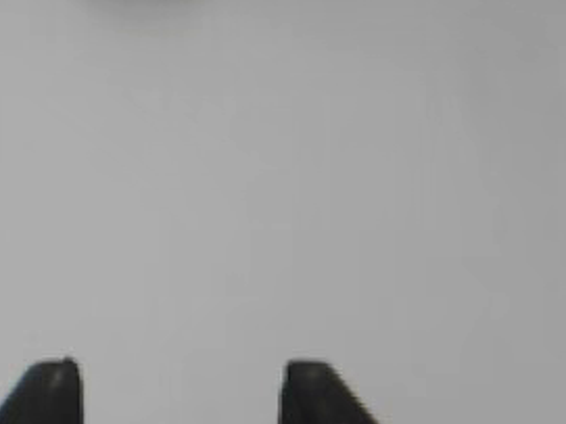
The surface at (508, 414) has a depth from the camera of 359 millimeters.
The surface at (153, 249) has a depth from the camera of 372 millimeters.
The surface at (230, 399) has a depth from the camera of 342 millimeters.
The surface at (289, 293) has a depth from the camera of 372 millimeters.
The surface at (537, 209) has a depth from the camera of 416 millimeters.
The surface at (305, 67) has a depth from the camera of 442 millimeters.
